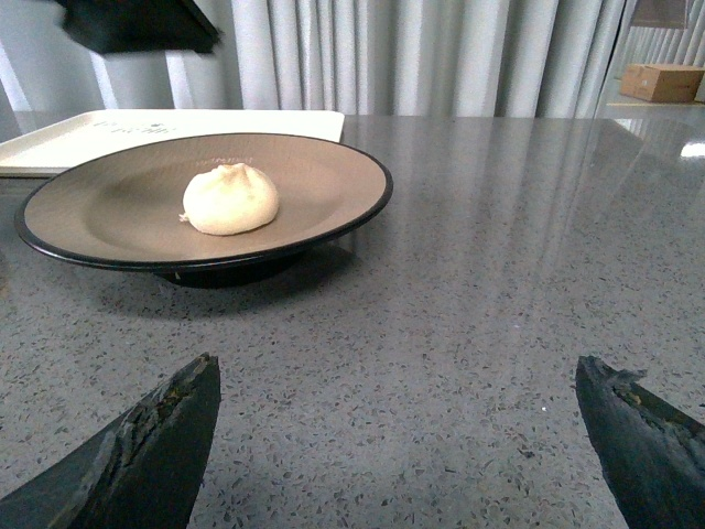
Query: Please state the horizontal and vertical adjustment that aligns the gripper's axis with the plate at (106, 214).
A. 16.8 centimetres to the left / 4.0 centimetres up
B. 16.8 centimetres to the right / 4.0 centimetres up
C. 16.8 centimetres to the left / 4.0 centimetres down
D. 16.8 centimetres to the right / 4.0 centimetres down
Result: C
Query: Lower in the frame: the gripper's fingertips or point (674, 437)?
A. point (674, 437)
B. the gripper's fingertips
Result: A
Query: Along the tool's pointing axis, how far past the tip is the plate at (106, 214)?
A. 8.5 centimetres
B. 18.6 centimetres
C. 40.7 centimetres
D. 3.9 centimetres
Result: B
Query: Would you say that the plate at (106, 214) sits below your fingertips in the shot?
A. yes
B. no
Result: B
